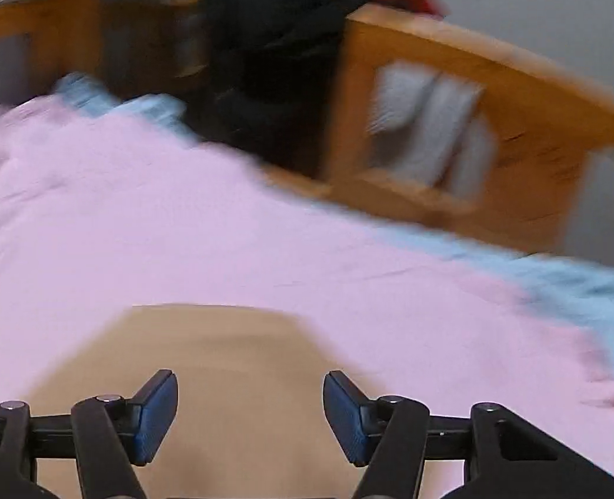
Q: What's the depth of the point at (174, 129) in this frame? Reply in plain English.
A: That's 603 millimetres.
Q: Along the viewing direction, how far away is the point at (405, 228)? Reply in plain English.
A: It's 537 millimetres away.
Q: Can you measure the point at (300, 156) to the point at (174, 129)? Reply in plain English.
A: About 411 millimetres.
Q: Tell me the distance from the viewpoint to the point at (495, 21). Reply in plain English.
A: I'd estimate 1681 millimetres.
